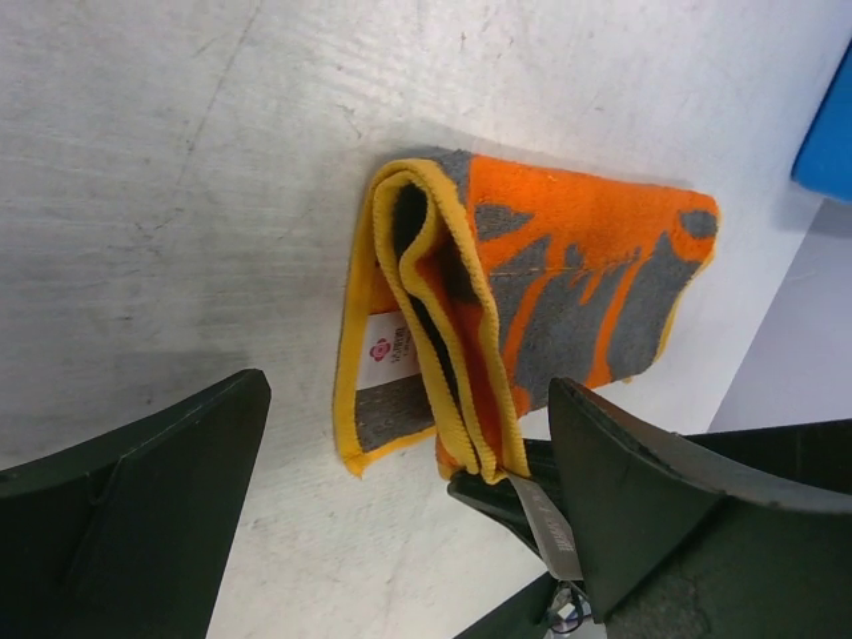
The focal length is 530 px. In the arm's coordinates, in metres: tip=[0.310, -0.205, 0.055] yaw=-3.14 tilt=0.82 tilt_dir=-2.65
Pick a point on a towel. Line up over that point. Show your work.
Towel: at (503, 276)
Where the gripper would land: (326, 331)
Error right in the image ≈ 0.069 m
Error up in the image ≈ 0.005 m
Image right, in the arm's axes = (cos(yaw), sin(yaw)) = (cos(-3.14), sin(-3.14)) = (-1.000, -0.002)
Image up, in the arm's axes = (-sin(yaw), cos(yaw)) = (0.002, -1.000)
Move = error right × image right + error up × image up = 0.069 × (-1.000, -0.002) + 0.005 × (0.002, -1.000) = (-0.069, -0.005) m
Goal = tip + move = (0.310, -0.205) + (-0.069, -0.005) = (0.241, -0.210) m
Distance to move = √((-0.069)² + (-0.005)²) = 0.069 m
Lined up before moving (within 0.02 m)? 0.069 ≥ 0.02, so no
